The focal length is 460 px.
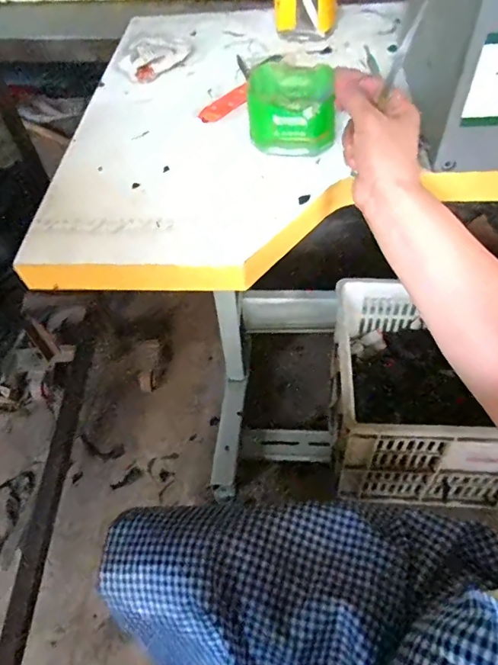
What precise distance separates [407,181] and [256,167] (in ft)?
0.56

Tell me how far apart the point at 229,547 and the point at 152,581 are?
0.09m

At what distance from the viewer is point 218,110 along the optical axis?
1.789 ft

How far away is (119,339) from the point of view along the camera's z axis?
3.720 feet

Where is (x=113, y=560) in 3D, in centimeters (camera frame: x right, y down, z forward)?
(-15.1, 25.5, 51.6)

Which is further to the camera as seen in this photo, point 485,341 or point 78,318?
point 78,318

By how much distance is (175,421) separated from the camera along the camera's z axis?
1.14m

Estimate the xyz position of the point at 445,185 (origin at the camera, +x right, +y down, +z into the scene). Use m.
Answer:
(0.201, -0.150, 0.471)

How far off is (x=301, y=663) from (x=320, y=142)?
1.685 feet

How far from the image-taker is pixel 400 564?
1.588ft

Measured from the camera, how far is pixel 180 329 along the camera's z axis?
3.865ft

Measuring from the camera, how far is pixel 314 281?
1.02 m

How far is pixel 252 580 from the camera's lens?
468 millimetres

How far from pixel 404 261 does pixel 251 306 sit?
67.6 cm

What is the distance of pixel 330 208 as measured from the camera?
0.47 metres

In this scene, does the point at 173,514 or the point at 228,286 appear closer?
the point at 228,286

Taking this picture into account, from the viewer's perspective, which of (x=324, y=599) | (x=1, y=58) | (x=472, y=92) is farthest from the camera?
(x=1, y=58)

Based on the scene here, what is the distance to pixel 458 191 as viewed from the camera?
478mm

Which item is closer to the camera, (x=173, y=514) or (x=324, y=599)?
(x=324, y=599)

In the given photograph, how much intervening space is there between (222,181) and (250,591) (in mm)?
421

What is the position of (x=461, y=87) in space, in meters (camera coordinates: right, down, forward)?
(0.185, -0.212, 0.400)

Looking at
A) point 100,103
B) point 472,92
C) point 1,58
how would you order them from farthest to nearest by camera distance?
point 1,58
point 100,103
point 472,92

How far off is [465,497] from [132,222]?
34.27 inches
